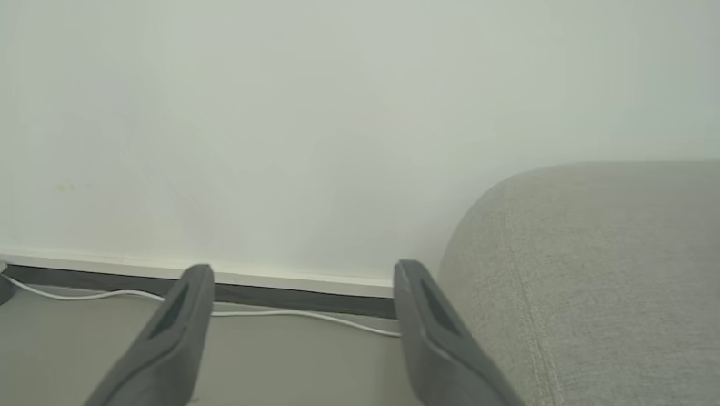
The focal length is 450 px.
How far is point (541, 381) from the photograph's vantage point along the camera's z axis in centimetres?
23.1

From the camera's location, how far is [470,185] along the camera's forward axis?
0.595 metres

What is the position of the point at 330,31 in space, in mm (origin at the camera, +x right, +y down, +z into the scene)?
(-35, -189, 507)

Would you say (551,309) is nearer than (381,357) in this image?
Yes

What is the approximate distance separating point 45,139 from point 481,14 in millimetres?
609

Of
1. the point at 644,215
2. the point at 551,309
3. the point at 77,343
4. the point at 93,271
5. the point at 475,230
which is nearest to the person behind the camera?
the point at 551,309

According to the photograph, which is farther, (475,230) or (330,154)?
(330,154)

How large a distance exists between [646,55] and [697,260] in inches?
12.17

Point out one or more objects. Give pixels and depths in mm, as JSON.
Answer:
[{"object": "grey seat", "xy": [624, 309], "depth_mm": 246}]

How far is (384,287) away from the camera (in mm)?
693

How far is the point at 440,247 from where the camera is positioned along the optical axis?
65.1 centimetres

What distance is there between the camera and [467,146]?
0.566 metres

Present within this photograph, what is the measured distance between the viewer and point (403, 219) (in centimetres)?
63.2

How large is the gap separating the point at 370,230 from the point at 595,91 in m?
0.311

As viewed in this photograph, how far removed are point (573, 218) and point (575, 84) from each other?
0.817 ft

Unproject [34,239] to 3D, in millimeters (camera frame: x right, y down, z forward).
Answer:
(-587, 64, 726)

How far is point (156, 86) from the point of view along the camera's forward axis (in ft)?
1.822

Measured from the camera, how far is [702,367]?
8.15 inches
